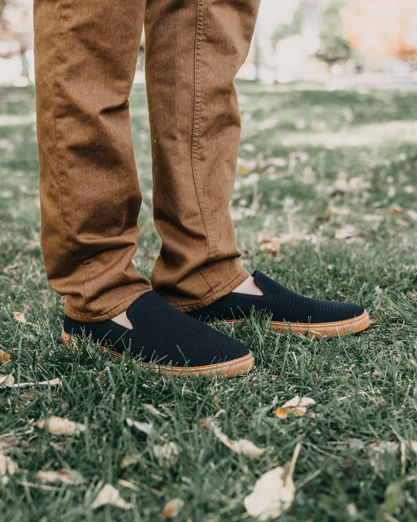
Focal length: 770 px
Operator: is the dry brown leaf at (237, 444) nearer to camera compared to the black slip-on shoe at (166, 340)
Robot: Yes.
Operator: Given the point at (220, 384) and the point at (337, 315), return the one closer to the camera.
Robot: The point at (220, 384).
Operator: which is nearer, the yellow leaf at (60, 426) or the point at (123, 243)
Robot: The yellow leaf at (60, 426).
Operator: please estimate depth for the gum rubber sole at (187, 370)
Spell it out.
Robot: One hundred eleven centimetres.
